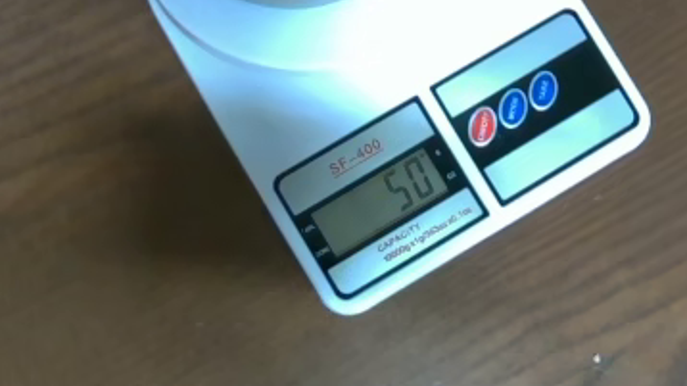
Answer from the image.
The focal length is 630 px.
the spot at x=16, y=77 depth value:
28cm
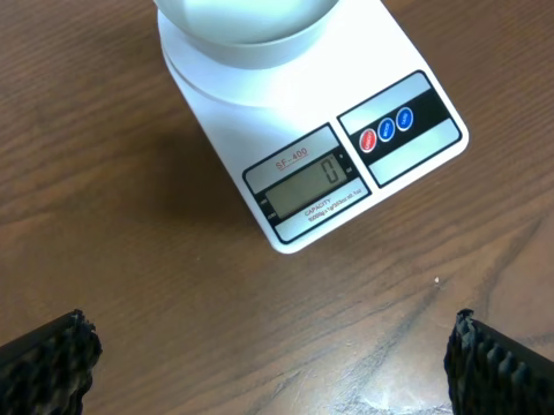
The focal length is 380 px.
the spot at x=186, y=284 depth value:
25cm
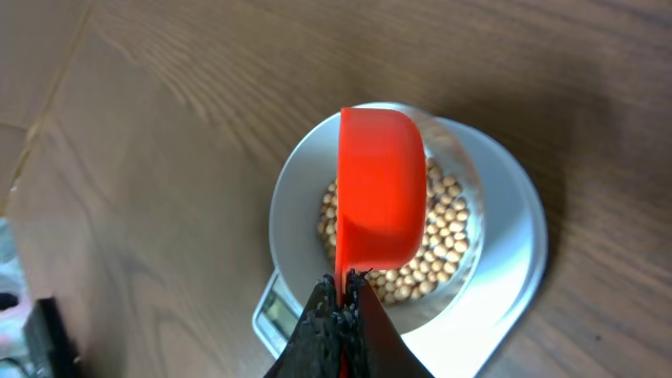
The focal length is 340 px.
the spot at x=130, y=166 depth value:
47cm
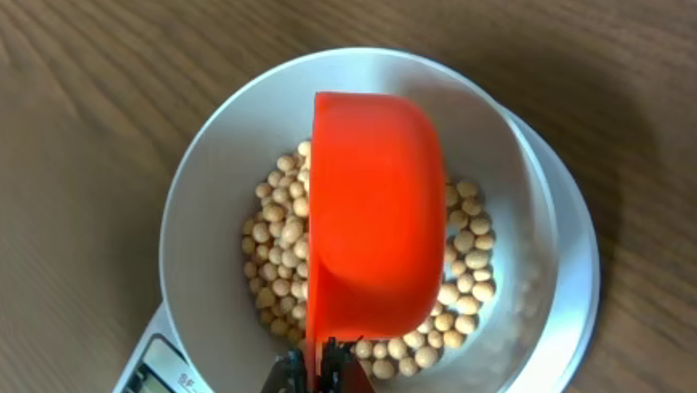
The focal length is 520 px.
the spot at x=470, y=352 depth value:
17cm
